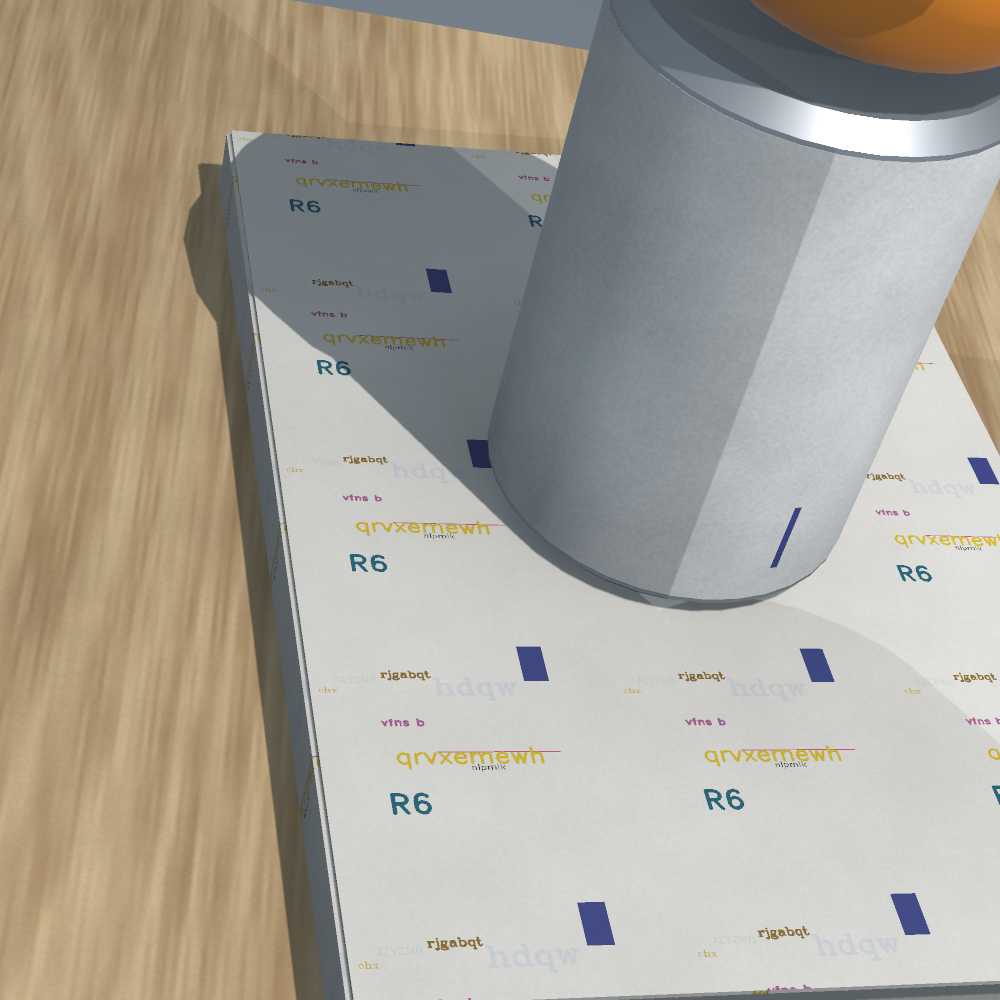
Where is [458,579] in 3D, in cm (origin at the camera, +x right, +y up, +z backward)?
(-0.8, -1.5, -37.9)

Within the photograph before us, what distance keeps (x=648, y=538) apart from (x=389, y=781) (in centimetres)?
6.9

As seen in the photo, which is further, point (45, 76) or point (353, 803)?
point (45, 76)

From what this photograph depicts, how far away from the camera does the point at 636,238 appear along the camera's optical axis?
1.109 ft

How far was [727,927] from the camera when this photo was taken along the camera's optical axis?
0.33m

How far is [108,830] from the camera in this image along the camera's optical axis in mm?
341

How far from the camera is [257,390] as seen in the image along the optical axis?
41.4 centimetres

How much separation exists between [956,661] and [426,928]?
5.03 inches

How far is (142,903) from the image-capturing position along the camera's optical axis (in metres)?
0.33

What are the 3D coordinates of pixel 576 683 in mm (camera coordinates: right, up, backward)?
(14, -33, -366)

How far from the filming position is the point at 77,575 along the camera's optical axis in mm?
382

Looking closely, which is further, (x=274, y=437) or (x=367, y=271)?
(x=367, y=271)

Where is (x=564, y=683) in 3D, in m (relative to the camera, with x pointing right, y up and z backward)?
(0.012, -0.033, -0.366)

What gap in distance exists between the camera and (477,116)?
0.53 meters

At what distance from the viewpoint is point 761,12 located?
1.090 ft

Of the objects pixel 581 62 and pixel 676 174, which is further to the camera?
pixel 581 62

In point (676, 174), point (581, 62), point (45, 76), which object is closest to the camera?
point (676, 174)

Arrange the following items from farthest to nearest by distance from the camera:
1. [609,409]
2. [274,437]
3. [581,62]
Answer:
[581,62] > [274,437] > [609,409]

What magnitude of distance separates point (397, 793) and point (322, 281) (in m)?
0.14

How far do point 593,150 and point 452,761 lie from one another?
0.11 metres

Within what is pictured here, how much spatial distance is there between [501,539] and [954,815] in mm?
99

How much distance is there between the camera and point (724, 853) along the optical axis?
1.130 ft

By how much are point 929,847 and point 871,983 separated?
0.03m
